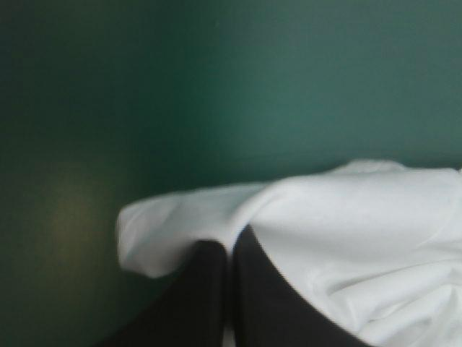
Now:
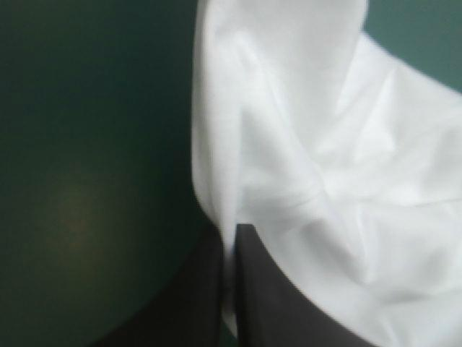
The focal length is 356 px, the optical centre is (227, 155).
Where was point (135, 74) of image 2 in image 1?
[258, 16]
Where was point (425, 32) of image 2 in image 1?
[427, 20]
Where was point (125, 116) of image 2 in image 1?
[247, 39]
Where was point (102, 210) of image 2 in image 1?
[222, 94]
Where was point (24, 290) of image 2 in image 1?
[165, 136]
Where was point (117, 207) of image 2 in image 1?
[231, 94]
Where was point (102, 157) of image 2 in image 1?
[229, 62]
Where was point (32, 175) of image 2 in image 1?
[186, 65]
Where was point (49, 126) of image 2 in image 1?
[202, 38]
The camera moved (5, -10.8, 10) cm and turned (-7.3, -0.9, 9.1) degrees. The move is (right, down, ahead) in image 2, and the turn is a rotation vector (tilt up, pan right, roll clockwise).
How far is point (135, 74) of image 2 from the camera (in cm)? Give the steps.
Same point in image 1: (258, 16)
Lens distortion: small
Corrected for the turn = (258, 16) rotated by (7.3, 0.9, -9.1) degrees = (238, -43)
Disparity in y = -43 − 74 = -117 px
Pixels from centre = -43 − 155 = -198 px
Depth = (focal length × move down − pixels from centre × move ahead) ÷ disparity = (356 × (-10.8) − (-198) × 10) ÷ (-117) = (-3844.8 − (-1980)) ÷ (-117) = -1864.8 ÷ (-117) = 15.9 cm
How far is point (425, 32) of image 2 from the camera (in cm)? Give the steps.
Same point in image 1: (427, 20)
Lens distortion: small
Corrected for the turn = (427, 20) rotated by (7.3, 0.9, -9.1) degrees = (418, -70)
Disparity in y = -70 − 32 = -102 px
Pixels from centre = -70 − 155 = -225 px
Depth = (focal length × move down − pixels from centre × move ahead) ÷ disparity = (356 × (-10.8) − (-225) × 10) ÷ (-102) = (-3844.8 − (-2250)) ÷ (-102) = -1594.8 ÷ (-102) = 15.6 cm
